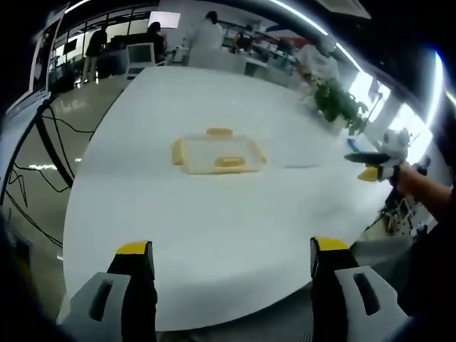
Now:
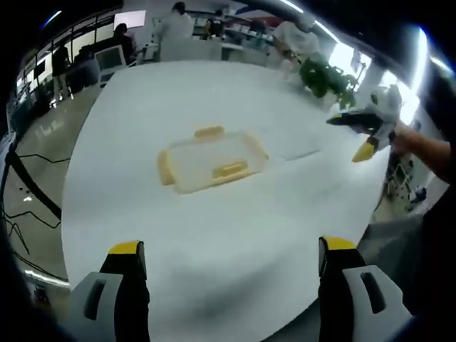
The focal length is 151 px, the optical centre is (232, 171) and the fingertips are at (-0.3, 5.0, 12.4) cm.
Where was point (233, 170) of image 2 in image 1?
[232, 163]
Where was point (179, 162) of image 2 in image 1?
[190, 149]
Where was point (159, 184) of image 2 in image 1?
[170, 163]
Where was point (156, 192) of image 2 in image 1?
[165, 169]
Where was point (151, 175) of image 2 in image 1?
[164, 155]
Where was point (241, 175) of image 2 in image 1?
[239, 170]
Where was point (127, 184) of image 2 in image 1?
[142, 158]
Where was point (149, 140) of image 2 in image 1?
[168, 129]
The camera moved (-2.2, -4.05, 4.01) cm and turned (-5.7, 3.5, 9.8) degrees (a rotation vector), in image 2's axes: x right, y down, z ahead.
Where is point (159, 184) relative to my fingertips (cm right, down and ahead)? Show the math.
Match in image 1: (170, 163)
Lens distortion: small
Without the rotation = (170, 163) rotated by (5.7, -3.5, -9.8) degrees = (157, 159)
Shift in y = 159 - 184 = -25 px
Pixels from centre = 159 - 171 = -12 px
Depth = (focal length * move down - pixels from centre * move ahead) / shift = (151 * (-4.05) - (-12) * 4.01) / (-25) = (-611.55 - (-48.12)) / (-25) = -563.43 / (-25) = 22.5 cm
Right of the camera ~ -11.7 cm
Down from the camera ~ 2.1 cm
Offset = (right, down, depth) - fingertips = (-11.7, 2.1, 22.5) - (-0.3, 5.0, 12.4) = (-11.4, -2.9, 10.1) cm
Would closing now pinch that exact spot? no
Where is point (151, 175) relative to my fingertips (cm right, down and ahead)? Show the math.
Match in image 1: (164, 155)
Lens distortion: small
Without the rotation = (164, 155) rotated by (5.7, -3.5, -9.8) degrees = (149, 152)
Shift in y = 152 - 175 = -23 px
Pixels from centre = 152 - 171 = -19 px
Depth = (focal length * move down - pixels from centre * move ahead) / shift = (151 * (-4.05) - (-19) * 4.01) / (-23) = (-611.55 - (-76.19)) / (-23) = -535.36 / (-23) = 23.3 cm
Right of the camera ~ -13.9 cm
Down from the camera ~ 0.7 cm
Offset = (right, down, depth) - fingertips = (-13.9, 0.7, 23.3) - (-0.3, 5.0, 12.4) = (-13.6, -4.3, 10.9) cm
Would closing now pinch that exact spot? no
